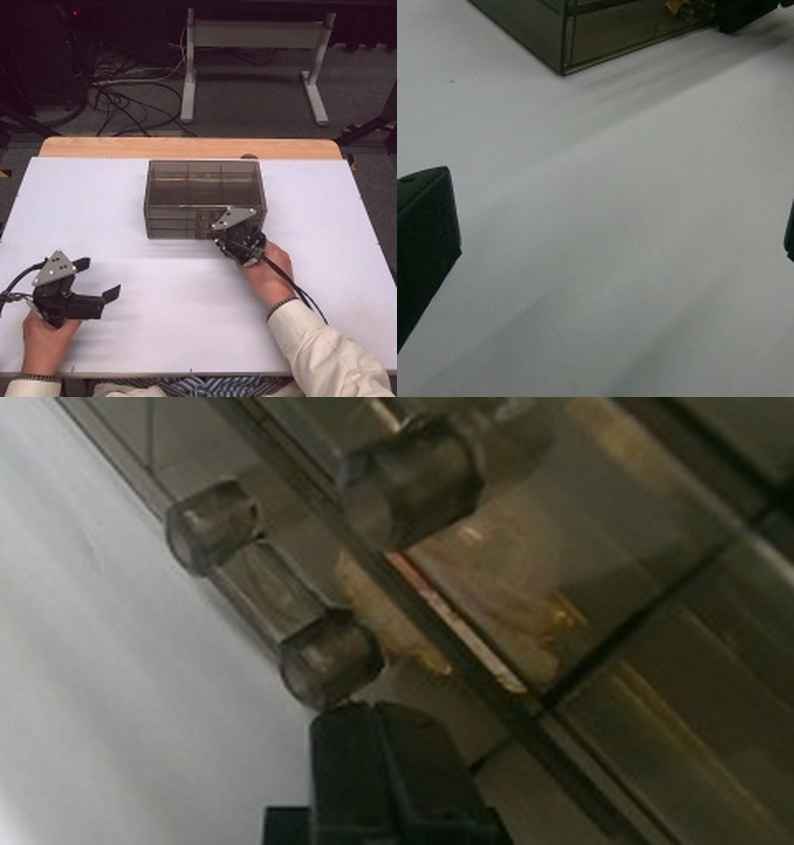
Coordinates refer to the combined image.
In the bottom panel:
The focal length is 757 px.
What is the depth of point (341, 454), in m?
0.073
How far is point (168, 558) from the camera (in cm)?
12.5
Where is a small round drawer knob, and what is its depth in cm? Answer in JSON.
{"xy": [331, 658], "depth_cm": 8.8}
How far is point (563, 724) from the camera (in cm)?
8.0
